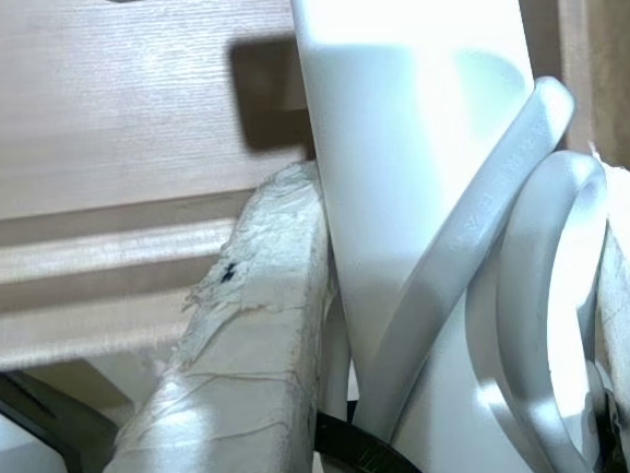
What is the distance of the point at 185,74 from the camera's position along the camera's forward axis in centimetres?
48.3

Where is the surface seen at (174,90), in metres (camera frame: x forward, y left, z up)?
(0.483, 0.092, 0.099)

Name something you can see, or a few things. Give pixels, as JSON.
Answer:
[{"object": "coiled white cord", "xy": [538, 268]}, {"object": "hair dryer", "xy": [406, 160]}, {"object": "black strap", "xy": [373, 466]}]

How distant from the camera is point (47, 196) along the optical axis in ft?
1.574

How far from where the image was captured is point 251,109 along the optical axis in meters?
0.492

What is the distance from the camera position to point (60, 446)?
59.6 centimetres

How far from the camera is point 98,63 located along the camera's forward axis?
1.553ft

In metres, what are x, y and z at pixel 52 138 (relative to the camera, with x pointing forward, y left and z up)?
(0.475, 0.168, 0.064)

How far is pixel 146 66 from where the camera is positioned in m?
0.478

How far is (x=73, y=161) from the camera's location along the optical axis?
1.572ft

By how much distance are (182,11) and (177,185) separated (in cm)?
11.6

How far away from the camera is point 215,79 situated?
486 millimetres

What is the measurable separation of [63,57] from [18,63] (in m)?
0.028
